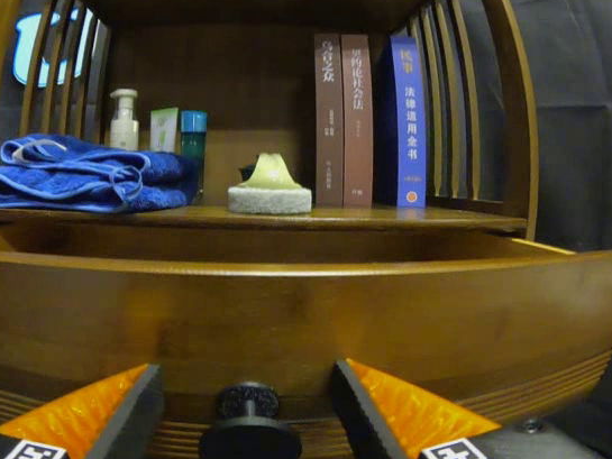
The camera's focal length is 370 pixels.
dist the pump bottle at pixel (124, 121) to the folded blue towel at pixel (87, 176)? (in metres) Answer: Around 0.263 metres.
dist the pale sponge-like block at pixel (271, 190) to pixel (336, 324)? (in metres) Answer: Around 0.178 metres.
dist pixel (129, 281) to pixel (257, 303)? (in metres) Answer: Around 0.051 metres.
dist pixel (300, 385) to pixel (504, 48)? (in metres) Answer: Around 0.403 metres.
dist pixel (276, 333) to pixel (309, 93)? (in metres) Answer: Around 0.573 metres.
